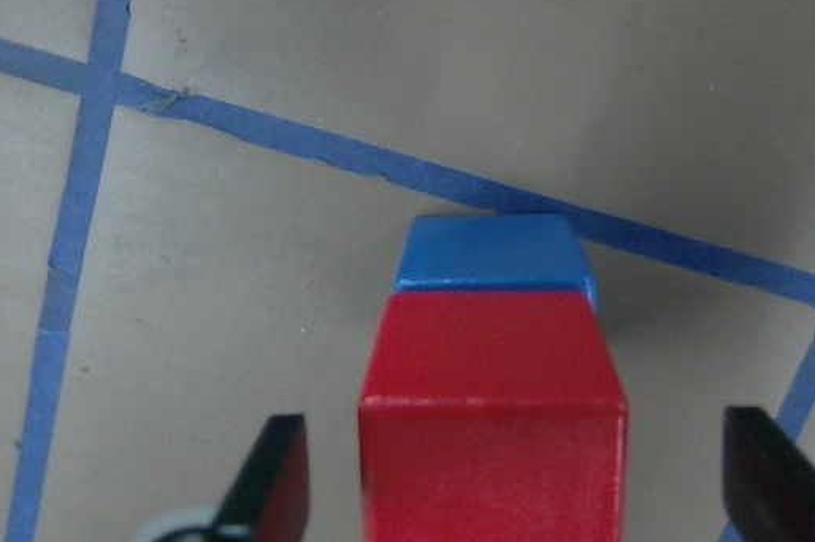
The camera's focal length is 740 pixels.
Pointing the fingers straight at the red block at pixel (493, 422) calls for a shift of 0.5cm left and 1.4cm up.
The camera sees the red block at pixel (493, 422) at a depth of 13.4cm.
